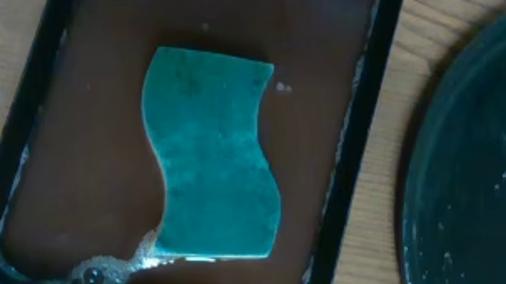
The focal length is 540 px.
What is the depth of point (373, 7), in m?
0.364
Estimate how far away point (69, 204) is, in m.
0.302
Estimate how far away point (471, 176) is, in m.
0.388
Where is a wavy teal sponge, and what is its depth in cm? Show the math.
Position in the image: (204, 87)
Endpoints: (205, 52), (216, 257)
Span in the image = √((216 − 205)² + (257 − 52)²) = 205 px
True span ≈ 12.0 cm
Depth = focal length × true span / span in the image = 540 × 12.0 / 205 = 31.6 cm
